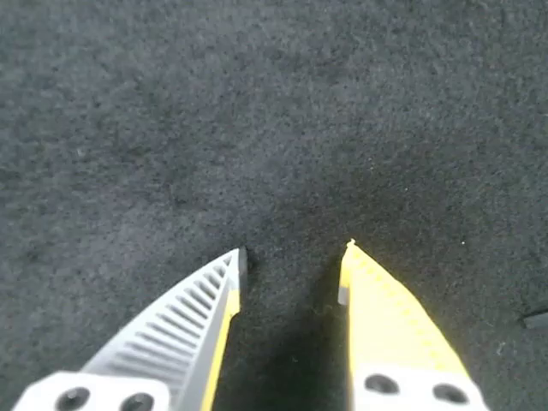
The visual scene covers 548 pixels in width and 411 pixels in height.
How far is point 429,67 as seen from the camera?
0.128m

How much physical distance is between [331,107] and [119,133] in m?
0.064

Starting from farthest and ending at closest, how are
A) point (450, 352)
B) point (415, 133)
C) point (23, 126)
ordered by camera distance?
1. point (415, 133)
2. point (23, 126)
3. point (450, 352)

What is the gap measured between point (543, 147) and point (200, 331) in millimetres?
135

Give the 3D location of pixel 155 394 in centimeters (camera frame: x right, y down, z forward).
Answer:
(-1.9, 3.4, 6.9)

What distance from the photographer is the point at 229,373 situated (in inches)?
4.88

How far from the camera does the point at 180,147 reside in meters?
0.115

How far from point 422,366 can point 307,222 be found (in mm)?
55

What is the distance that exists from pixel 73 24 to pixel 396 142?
101 mm

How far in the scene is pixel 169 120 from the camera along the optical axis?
11.3 centimetres

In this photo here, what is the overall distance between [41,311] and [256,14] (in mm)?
106

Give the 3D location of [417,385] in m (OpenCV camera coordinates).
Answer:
(0.028, 0.034, 0.072)

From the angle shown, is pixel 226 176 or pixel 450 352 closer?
pixel 450 352

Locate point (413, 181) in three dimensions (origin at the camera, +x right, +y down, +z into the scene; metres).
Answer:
(0.050, -0.006, 0.129)

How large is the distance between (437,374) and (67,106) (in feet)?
0.363

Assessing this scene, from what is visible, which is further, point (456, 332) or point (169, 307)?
point (456, 332)

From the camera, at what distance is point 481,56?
0.132 metres

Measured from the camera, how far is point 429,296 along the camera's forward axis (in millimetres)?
137

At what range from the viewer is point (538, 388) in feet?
0.494

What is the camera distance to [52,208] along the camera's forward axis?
109mm

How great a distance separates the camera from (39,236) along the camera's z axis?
0.109m

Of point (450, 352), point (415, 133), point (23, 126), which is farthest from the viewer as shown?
point (415, 133)

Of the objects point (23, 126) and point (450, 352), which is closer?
point (450, 352)
